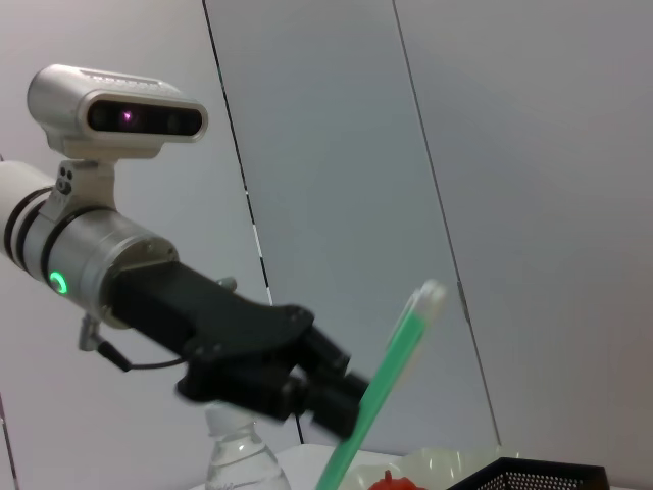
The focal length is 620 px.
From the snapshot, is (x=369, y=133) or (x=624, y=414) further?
(x=369, y=133)

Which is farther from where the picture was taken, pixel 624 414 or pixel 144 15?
pixel 144 15

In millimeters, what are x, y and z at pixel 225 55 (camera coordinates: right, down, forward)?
(-174, -310, 1010)

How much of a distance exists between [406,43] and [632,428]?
0.455m

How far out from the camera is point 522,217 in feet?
2.006

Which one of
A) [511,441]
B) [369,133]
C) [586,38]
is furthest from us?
[369,133]

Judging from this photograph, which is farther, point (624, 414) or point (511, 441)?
point (511, 441)

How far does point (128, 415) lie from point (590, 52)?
2.405 feet

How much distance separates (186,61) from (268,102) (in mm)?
176

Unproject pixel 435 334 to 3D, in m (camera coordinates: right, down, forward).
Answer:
(0.120, 0.104, 0.731)

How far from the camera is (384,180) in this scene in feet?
2.493

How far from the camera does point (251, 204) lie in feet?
3.338

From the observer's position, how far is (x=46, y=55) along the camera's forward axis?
0.889 meters

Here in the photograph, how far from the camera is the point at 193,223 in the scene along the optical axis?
38.02 inches

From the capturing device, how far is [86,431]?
0.845 meters

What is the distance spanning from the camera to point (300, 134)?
0.882 metres

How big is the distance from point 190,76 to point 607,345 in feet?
2.444

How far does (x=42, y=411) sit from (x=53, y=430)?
1.13 inches

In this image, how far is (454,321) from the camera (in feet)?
2.310

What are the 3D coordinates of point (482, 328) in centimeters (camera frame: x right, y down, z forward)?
(16.2, 8.9, 67.3)

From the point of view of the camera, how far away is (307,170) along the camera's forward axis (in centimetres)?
88.1

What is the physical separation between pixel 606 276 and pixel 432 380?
0.267 meters

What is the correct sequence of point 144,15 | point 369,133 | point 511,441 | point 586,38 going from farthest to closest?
point 144,15, point 369,133, point 511,441, point 586,38
